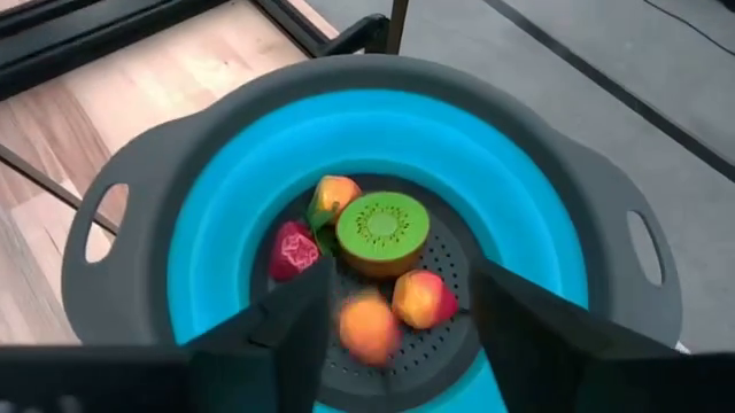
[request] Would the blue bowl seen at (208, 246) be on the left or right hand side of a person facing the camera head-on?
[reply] Right.
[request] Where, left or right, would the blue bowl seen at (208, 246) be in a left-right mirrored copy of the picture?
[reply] Right.
